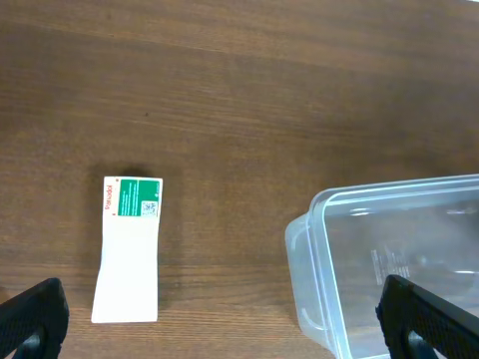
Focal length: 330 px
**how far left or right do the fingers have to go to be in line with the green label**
8.2 cm to the left.

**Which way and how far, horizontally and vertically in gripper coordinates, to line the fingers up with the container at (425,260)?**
21.3 cm to the right, 15.6 cm down.

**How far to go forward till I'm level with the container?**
20.0 cm.

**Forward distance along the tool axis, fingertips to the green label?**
17.5 cm.

